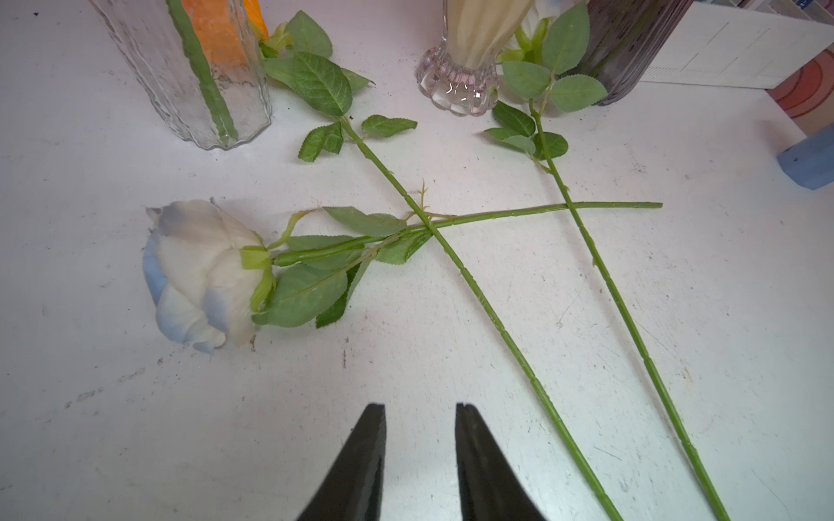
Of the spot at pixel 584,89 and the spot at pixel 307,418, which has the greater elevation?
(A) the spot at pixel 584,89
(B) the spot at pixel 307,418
(A)
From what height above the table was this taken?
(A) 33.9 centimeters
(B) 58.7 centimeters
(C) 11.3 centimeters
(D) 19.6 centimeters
(D)
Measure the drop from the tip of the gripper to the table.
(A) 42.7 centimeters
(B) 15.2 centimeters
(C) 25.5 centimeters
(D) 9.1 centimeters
(D)
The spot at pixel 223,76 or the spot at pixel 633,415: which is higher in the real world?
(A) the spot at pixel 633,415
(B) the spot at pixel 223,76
(B)
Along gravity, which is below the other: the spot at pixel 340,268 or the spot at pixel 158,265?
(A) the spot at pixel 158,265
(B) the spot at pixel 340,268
(B)
